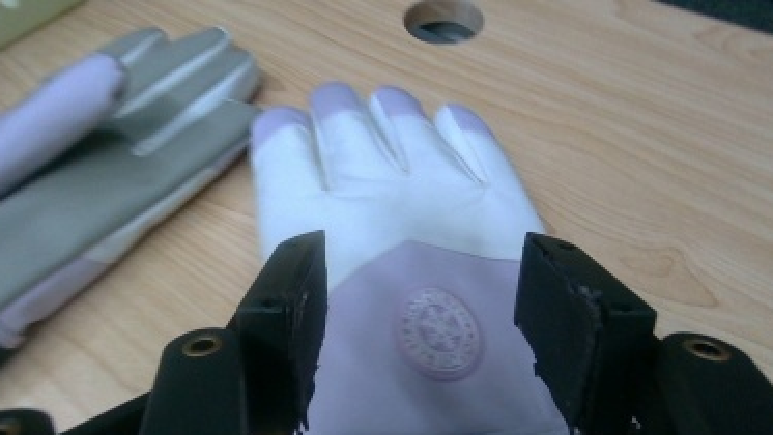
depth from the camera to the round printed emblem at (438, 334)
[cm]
about 13.9 cm
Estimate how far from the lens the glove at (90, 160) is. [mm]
about 195 mm
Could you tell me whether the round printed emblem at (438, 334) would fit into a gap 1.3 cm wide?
no
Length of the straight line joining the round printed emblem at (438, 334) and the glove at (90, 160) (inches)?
about 6.6 in
